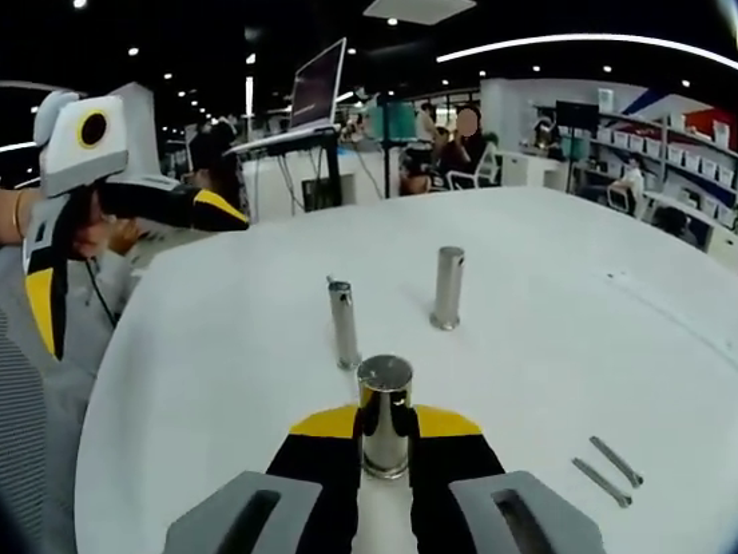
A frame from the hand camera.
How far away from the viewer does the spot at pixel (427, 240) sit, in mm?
392 millimeters
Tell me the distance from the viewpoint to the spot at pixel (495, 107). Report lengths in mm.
4617 millimeters
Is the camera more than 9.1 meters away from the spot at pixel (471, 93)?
nope
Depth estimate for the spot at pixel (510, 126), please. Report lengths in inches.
180.0 inches
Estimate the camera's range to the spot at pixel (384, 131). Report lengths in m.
1.668 meters
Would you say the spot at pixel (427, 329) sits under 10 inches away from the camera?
yep
